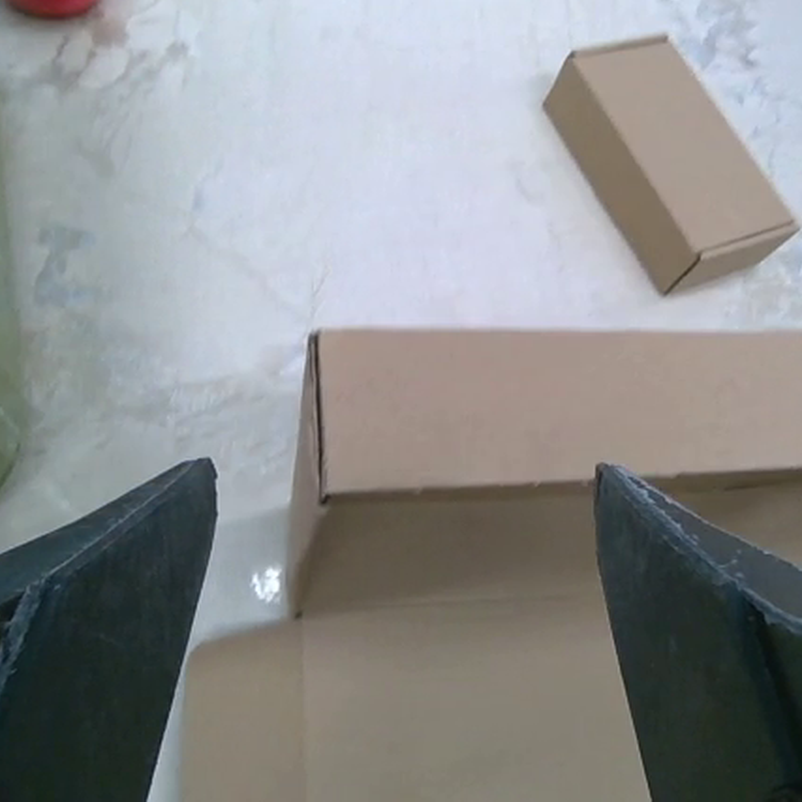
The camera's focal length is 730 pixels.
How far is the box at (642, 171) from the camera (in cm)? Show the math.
Actual size ≈ 10.6 cm
Edges: (599, 200), (723, 119)
Apparent size = √((723 - 599)² + (200 - 119)²) = 148 px
Depth = focal length · actual size / apparent size = 730 · 10.6 / 148 = 52.3 cm
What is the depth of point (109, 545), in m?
0.099
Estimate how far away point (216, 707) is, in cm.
33.9
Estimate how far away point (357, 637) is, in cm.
37.4
